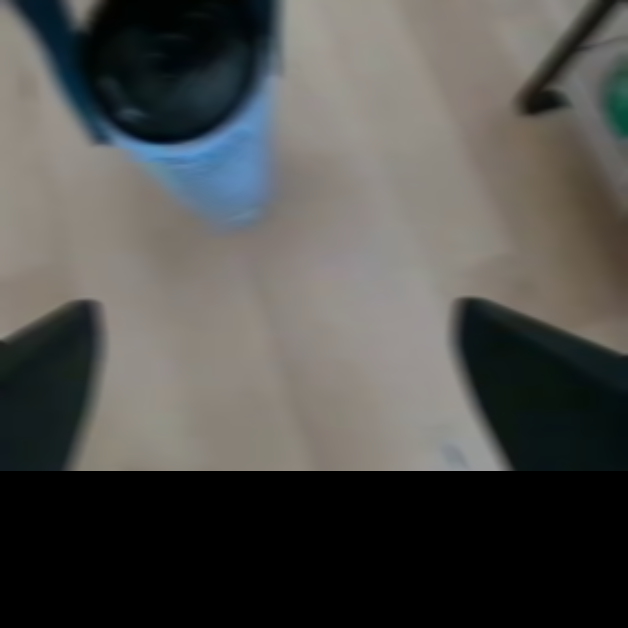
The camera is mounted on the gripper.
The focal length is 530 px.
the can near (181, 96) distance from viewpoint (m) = 0.151
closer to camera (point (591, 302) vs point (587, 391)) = point (587, 391)
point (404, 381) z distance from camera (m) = 0.283
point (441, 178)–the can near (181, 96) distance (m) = 0.198
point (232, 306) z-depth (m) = 0.290
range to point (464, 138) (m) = 0.323
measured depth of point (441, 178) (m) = 0.315
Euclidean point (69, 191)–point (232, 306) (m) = 0.122
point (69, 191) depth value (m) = 0.304
